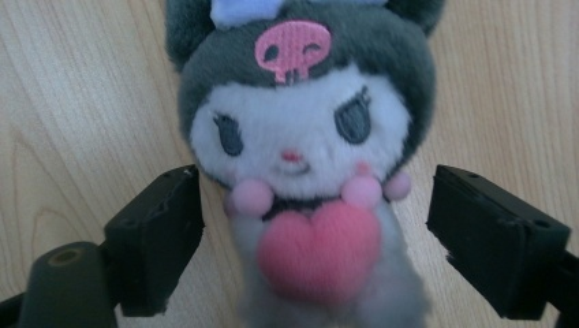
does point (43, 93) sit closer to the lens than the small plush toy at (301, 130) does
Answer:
No.
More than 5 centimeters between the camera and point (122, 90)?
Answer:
Yes.
